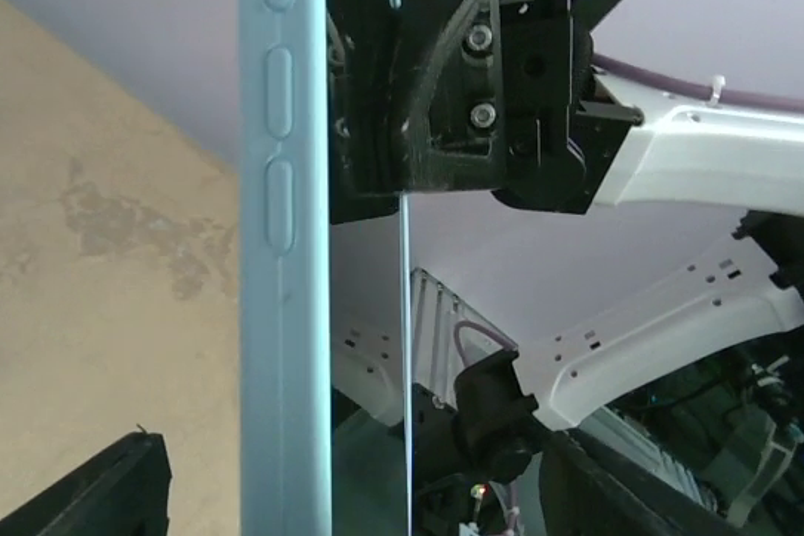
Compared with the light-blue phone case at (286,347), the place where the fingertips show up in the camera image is lower.
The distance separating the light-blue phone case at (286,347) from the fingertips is 3.5 cm.
